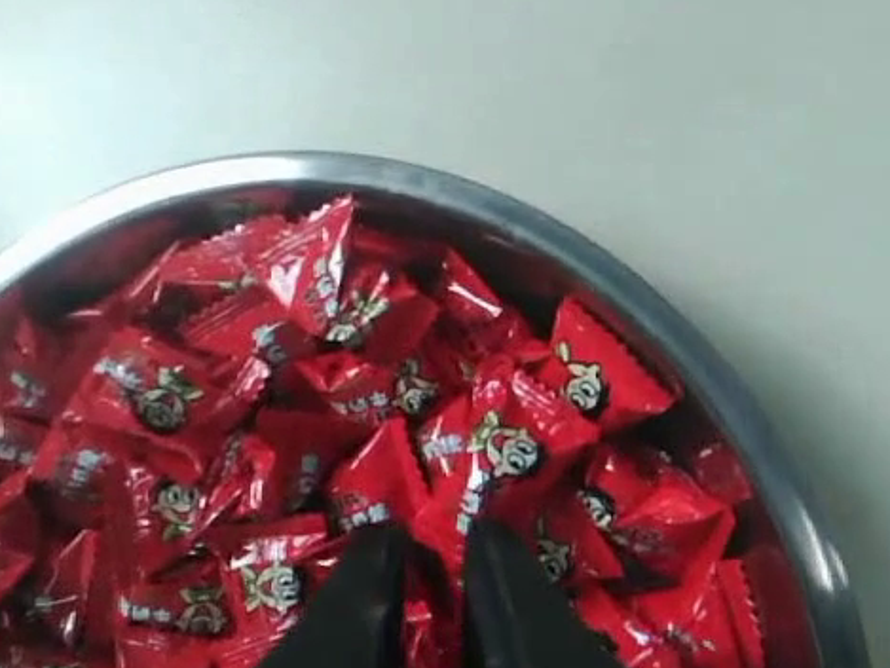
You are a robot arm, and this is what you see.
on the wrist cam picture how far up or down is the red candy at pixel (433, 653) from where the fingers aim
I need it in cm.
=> Down by 6.4 centimetres.
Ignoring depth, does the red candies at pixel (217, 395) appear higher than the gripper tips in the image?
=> Yes.
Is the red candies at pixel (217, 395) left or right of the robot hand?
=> Left.
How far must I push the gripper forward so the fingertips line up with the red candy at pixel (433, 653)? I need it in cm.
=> ~6.6 centimetres.
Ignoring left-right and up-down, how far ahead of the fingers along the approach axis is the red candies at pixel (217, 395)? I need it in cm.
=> ~8.8 centimetres.
